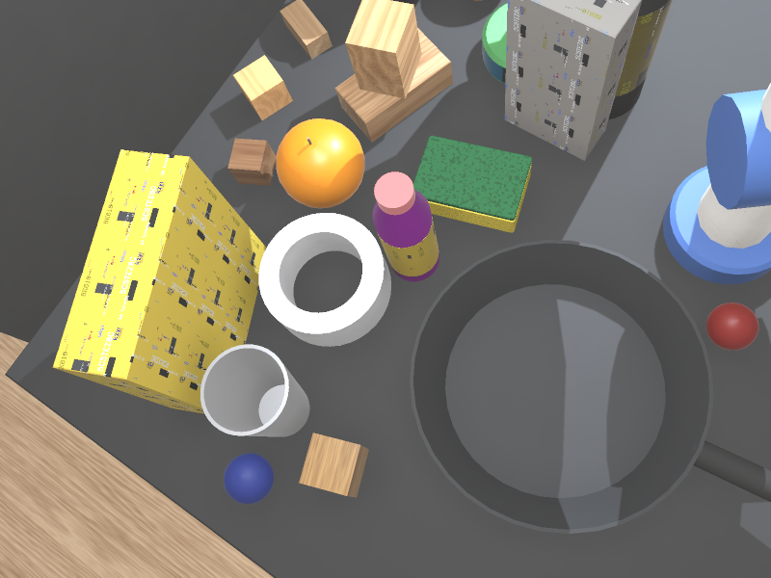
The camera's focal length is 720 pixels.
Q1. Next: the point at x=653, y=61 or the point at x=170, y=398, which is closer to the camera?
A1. point at x=170, y=398

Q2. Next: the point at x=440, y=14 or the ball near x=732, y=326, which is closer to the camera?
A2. ball near x=732, y=326

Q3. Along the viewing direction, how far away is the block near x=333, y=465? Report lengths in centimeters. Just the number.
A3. 59

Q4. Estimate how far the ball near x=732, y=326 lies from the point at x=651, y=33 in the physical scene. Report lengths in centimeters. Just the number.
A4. 25

